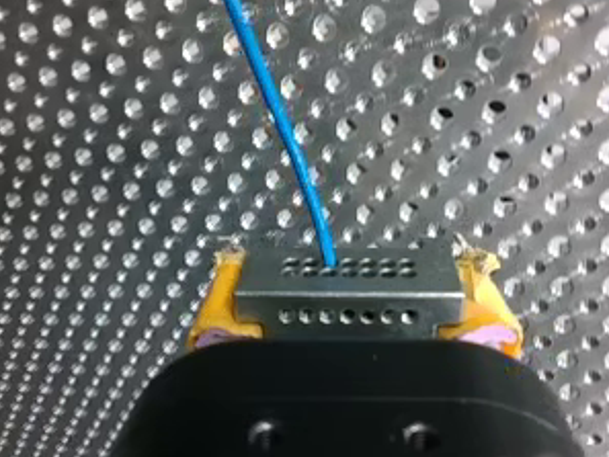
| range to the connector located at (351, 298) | 0.11 m. |
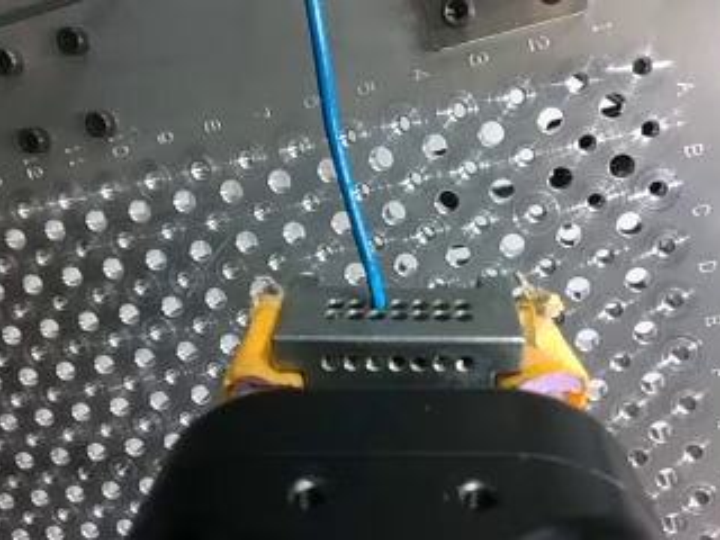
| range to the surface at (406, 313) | 0.12 m. |
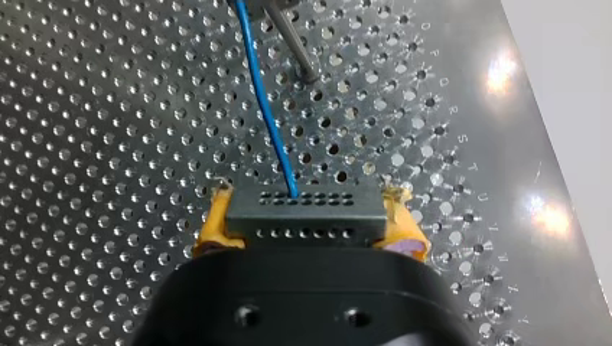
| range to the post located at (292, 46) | 0.25 m. |
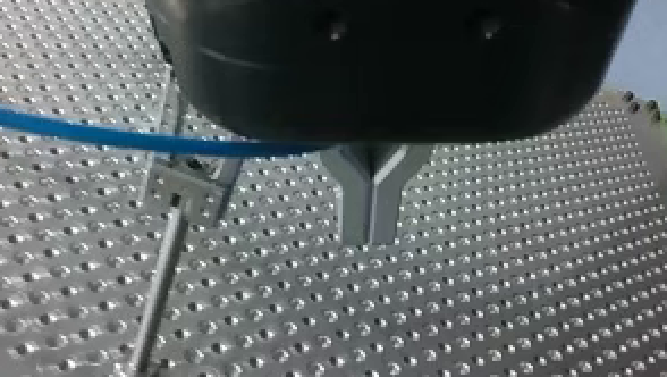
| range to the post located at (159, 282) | 0.28 m. |
